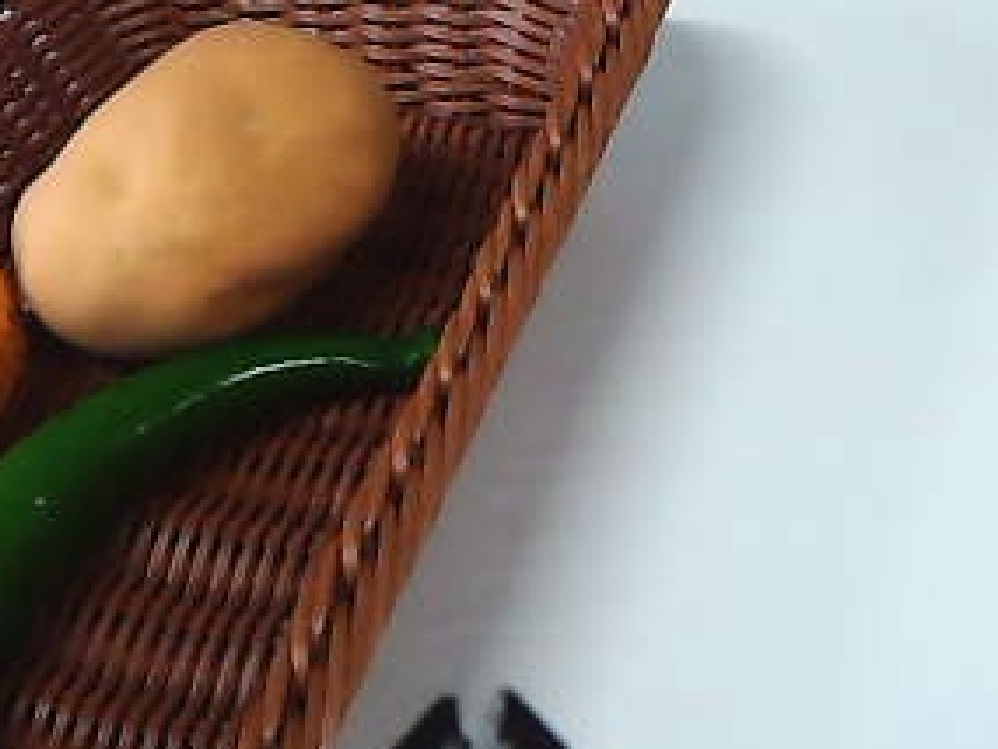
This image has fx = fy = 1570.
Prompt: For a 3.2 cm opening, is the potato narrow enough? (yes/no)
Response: No

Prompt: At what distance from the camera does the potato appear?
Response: About 32.6 cm

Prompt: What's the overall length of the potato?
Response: About 8.8 cm

